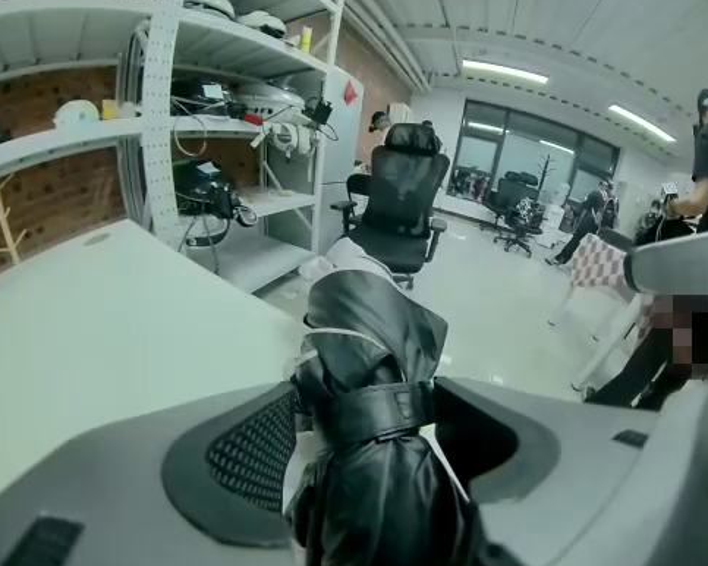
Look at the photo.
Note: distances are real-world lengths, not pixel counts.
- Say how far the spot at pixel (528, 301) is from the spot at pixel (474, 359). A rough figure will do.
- Roughly 1.1 metres.
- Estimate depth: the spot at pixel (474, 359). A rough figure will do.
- 1.2 metres from the camera.
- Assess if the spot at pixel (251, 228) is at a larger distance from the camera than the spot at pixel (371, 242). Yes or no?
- Yes.
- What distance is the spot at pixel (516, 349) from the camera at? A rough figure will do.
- Approximately 1.2 metres.
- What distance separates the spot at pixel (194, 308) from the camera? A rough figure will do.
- I'd estimate 0.2 metres.
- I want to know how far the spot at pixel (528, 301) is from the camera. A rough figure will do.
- It's 1.7 metres away.
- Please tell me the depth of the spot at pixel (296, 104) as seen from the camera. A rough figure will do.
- 1.0 metres from the camera.
